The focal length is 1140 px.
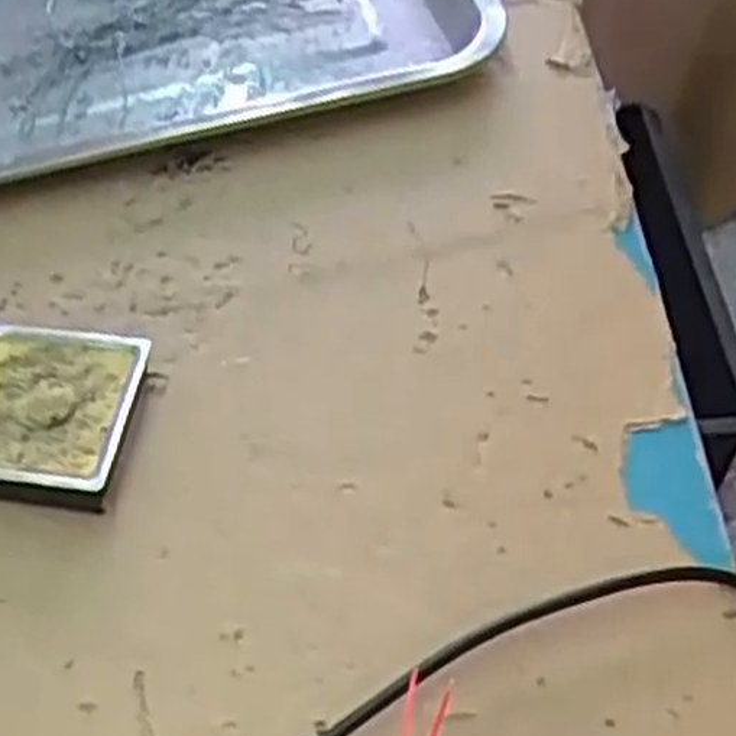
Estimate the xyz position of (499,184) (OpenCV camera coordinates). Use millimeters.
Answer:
(56, -79, 505)

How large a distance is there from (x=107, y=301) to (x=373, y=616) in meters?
0.182

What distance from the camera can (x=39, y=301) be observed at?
18.59 inches

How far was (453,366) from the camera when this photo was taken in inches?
17.48

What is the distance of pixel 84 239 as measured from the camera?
48.8cm

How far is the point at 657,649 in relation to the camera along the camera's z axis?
1.218 ft

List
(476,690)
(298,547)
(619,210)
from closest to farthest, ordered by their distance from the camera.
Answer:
(476,690) → (298,547) → (619,210)

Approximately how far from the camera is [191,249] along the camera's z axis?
487mm

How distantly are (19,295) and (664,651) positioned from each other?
28.9cm

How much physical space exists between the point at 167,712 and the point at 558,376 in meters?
0.191

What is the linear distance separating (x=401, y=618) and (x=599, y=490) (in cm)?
8.6

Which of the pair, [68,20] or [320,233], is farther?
[68,20]

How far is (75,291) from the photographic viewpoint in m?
0.473

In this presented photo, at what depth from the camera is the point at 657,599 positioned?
376mm

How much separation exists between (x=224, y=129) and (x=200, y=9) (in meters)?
0.102

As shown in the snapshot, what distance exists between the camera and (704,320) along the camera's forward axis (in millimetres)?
1182

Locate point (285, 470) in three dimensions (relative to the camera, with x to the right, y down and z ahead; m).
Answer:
(-0.030, 0.038, 0.416)

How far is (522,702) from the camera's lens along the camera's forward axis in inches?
14.18

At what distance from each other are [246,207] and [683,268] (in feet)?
2.711

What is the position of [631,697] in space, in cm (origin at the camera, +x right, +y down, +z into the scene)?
(8.2, 10.3, 36.1)

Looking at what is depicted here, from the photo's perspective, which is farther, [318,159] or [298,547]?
[318,159]

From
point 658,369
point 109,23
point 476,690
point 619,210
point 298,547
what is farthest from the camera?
point 109,23
